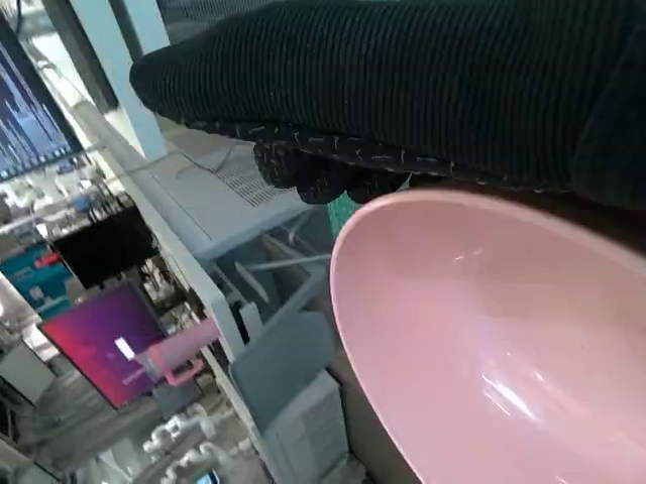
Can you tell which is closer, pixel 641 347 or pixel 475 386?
pixel 641 347

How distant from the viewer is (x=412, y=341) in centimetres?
16.0

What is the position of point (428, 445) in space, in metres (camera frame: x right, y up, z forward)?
(0.044, -0.084, 0.165)

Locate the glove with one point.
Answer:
(424, 91)

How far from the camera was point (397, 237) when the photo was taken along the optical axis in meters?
0.128

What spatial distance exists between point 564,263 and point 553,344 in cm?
3.5

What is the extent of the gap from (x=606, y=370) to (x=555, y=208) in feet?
0.306

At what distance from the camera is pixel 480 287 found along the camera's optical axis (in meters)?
0.144

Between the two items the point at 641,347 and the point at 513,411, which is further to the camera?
the point at 513,411

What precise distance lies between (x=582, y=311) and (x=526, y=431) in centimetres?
5.9

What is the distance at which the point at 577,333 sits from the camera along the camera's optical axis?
12.8 centimetres

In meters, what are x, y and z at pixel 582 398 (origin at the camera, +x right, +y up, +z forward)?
(0.089, -0.054, 0.137)

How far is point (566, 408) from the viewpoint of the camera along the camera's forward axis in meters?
0.143

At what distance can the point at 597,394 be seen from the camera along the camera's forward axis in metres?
0.132

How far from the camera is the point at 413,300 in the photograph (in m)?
0.152

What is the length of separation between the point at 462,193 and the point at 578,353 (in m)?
0.096

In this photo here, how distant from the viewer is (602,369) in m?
0.127
